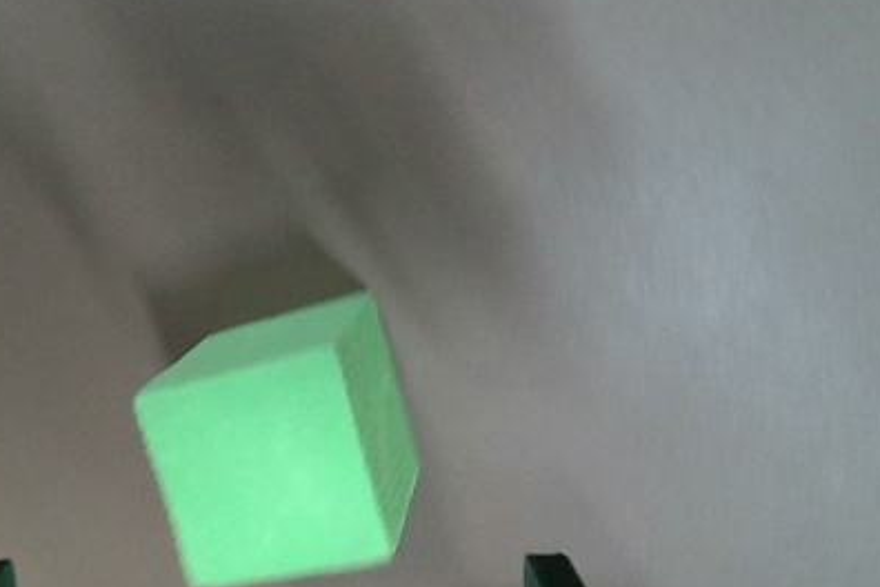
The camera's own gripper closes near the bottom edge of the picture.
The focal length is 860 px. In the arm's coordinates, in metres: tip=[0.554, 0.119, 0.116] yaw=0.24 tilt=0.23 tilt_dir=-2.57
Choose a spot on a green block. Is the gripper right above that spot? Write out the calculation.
Green block: at (276, 441)
Spot straight below the gripper: (334, 448)
Offset right in the picture: about -0.015 m
Offset up in the picture: about 0.001 m
Picture right, in the arm's axes = (cos(yaw), sin(yaw)) = (cos(0.24), sin(0.24)) = (0.971, 0.238)
Picture up, in the arm's axes = (-sin(yaw), cos(yaw)) = (-0.238, 0.971)
Move = offset right * picture right + offset up * picture up = -0.015 * (0.971, 0.238) + 0.001 * (-0.238, 0.971) = (-0.015, -0.003) m
New position = tip + move = (0.554, 0.119) + (-0.015, -0.003) = (0.539, 0.116) m
Distance to move = sqrt((-0.015)^2 + (-0.003)^2) = 0.015 m
Lined up (within 0.02 m)? 0.015 < 0.02, so yes
